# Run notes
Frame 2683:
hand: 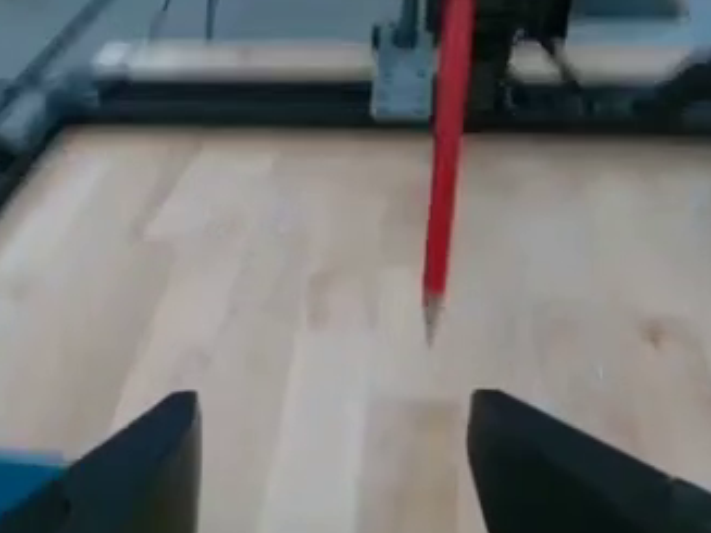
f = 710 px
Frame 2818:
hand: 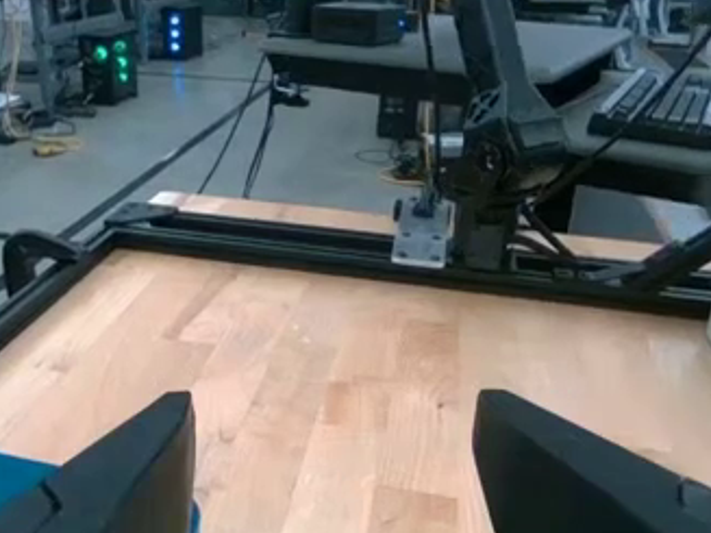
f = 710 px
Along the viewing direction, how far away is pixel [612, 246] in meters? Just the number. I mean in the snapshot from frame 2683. 0.496
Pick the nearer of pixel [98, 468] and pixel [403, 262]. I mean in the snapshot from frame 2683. pixel [98, 468]
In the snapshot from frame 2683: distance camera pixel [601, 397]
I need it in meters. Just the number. 0.399
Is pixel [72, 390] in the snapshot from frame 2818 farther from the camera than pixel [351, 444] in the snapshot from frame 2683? yes
